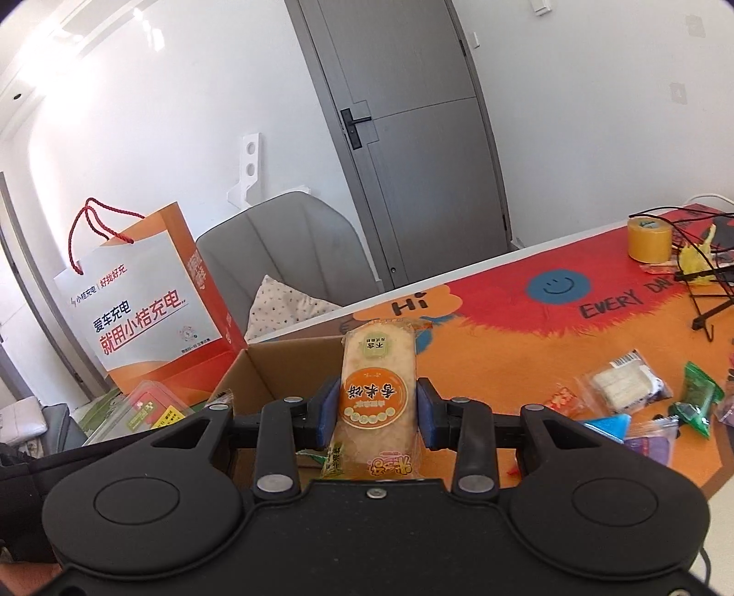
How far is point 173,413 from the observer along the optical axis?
0.308 m

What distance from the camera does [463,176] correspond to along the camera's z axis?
1809 millimetres

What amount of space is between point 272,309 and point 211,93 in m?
1.445

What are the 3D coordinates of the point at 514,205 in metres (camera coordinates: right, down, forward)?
(0.785, -0.556, 1.795)

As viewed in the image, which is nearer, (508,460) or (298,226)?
(508,460)

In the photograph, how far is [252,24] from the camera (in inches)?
50.80

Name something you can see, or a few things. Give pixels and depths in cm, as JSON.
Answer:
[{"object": "rice cracker pack", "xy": [377, 394], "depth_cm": 12.1}, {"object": "desk", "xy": [504, 358], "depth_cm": 34.8}]

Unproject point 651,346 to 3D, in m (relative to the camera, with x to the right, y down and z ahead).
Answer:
(0.292, 0.046, 0.276)

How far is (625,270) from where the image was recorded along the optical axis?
398mm

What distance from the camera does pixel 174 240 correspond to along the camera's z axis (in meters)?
0.357

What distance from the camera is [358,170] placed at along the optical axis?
174.7 centimetres

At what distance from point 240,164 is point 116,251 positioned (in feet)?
4.980

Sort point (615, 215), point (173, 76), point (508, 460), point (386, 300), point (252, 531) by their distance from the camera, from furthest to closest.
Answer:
1. point (173, 76)
2. point (615, 215)
3. point (386, 300)
4. point (508, 460)
5. point (252, 531)

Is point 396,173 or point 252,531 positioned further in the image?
point 396,173

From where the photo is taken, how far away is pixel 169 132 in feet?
4.935

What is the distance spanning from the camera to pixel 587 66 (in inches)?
28.27

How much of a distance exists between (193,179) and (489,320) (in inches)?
72.92

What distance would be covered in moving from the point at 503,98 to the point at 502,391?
1.605 m
